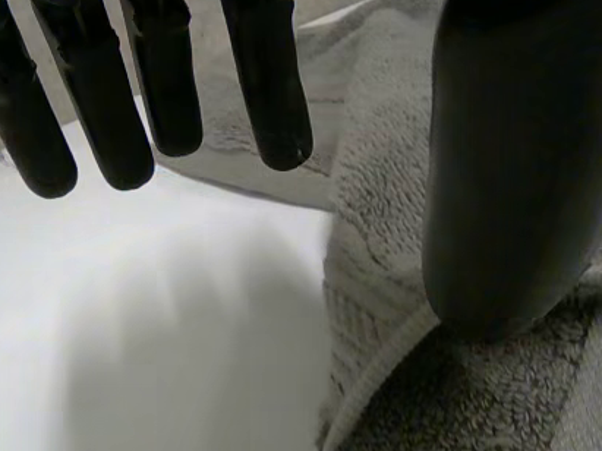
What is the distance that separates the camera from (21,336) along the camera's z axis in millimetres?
305

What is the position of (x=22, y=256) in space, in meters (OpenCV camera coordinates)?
(-0.194, 0.022, 0.384)

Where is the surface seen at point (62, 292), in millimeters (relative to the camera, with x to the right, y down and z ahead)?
(-142, 40, 330)

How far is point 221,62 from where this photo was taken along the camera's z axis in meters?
0.634

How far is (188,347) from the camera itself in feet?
0.851

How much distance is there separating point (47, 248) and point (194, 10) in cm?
35.6

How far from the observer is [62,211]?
42.8 cm

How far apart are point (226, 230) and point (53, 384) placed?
0.125 meters

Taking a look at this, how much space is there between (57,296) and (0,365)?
0.052 m

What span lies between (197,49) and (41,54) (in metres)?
0.167

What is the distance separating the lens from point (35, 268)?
1.192ft

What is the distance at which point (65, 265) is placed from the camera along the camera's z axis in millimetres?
357

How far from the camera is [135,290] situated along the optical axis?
1.007 ft

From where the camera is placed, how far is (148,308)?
0.956 ft

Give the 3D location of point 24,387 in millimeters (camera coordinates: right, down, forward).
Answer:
(-136, 80, 269)

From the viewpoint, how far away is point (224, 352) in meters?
0.251

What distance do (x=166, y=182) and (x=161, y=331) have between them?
16.3 centimetres
